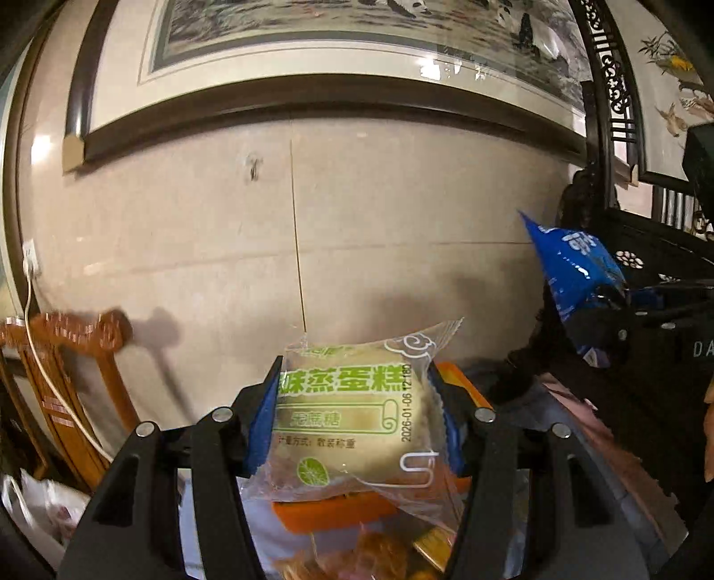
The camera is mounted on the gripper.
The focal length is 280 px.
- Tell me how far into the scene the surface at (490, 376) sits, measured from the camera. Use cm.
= 55.1
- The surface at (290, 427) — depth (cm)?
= 8.6
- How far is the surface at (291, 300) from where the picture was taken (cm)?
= 44.1
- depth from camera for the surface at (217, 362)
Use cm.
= 46.1
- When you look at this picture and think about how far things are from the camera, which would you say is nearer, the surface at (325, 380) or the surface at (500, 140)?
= surface at (325, 380)
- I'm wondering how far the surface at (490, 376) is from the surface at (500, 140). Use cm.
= 49.5
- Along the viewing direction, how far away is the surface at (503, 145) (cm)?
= 39.8
